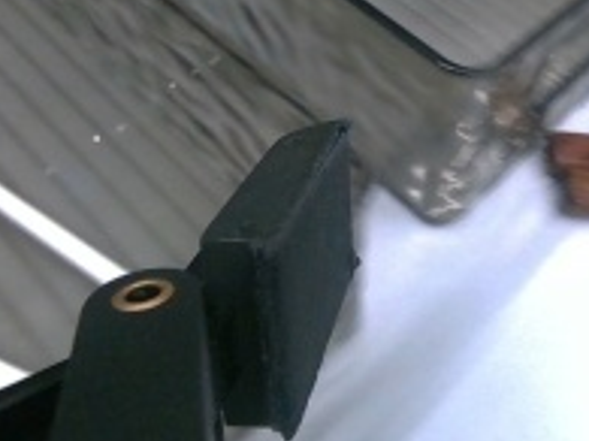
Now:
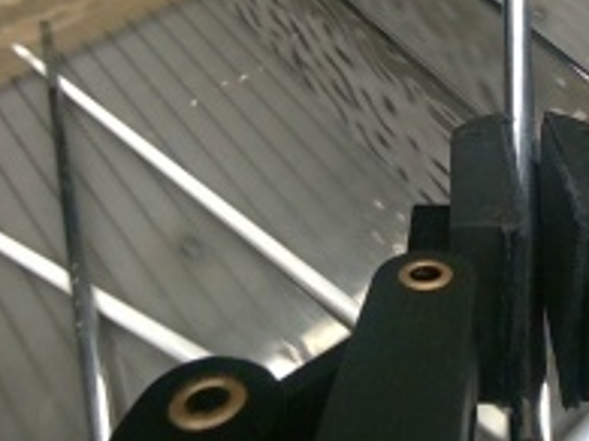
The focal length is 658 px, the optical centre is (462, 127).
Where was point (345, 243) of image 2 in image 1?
[98, 190]
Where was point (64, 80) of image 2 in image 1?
out of view
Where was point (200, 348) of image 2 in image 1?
out of view
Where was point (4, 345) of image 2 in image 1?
out of view
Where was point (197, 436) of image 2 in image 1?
on the gripper
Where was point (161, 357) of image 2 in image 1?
out of view
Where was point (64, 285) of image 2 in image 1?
out of view
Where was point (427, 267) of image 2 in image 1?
on the gripper
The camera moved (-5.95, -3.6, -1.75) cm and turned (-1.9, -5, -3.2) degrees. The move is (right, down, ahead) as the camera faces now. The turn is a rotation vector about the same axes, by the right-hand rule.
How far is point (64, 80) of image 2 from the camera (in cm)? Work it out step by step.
Match in image 1: out of view, so can't triangulate
Estimated depth: about 26.9 cm
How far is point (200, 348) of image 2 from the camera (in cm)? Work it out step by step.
Match in image 1: out of view, so can't triangulate
Estimated depth: about 21.1 cm
